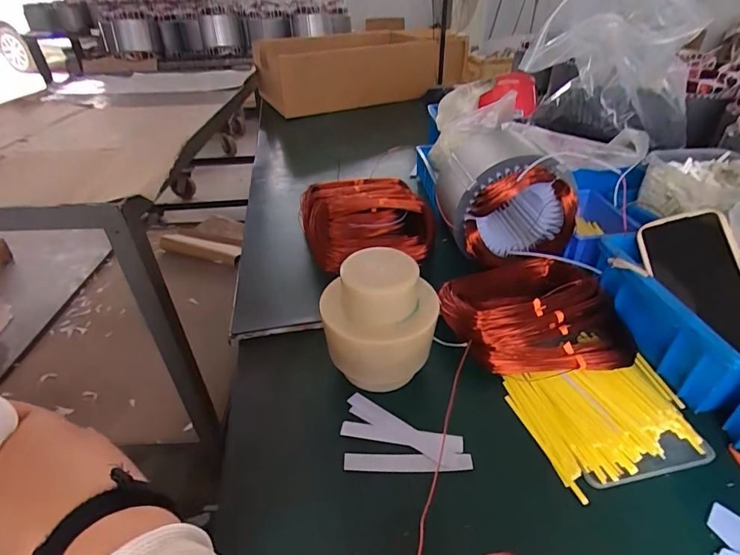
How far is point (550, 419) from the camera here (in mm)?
389

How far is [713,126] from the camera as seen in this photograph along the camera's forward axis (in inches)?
33.65

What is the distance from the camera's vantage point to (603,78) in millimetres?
715

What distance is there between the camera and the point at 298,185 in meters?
0.86

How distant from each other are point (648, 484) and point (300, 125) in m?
1.18

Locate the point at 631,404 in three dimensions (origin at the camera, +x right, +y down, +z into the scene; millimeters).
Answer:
(244, 118, 397)

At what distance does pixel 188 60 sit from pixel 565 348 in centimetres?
173.1

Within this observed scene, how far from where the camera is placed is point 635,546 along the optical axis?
0.32 meters

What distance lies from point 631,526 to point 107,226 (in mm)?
741

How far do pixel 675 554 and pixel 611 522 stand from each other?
4.3 centimetres

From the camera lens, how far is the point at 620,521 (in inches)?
12.97

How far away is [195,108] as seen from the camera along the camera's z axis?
3.803 feet

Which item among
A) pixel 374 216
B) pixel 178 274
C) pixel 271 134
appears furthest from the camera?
pixel 178 274

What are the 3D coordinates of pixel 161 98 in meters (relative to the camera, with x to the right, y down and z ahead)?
(-0.594, -0.511, 1.215)

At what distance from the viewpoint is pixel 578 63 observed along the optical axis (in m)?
0.72

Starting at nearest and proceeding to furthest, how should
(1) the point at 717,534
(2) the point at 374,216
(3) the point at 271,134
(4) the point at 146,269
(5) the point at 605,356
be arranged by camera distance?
(1) the point at 717,534
(5) the point at 605,356
(2) the point at 374,216
(4) the point at 146,269
(3) the point at 271,134

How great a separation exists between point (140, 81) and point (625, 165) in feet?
5.13

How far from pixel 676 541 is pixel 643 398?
0.12m

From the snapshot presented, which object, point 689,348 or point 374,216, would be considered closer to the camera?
point 689,348

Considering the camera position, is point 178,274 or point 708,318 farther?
point 178,274

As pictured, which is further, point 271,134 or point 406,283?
point 271,134

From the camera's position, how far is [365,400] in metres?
0.42

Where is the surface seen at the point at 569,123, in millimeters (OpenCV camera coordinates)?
(337, -260, 721)
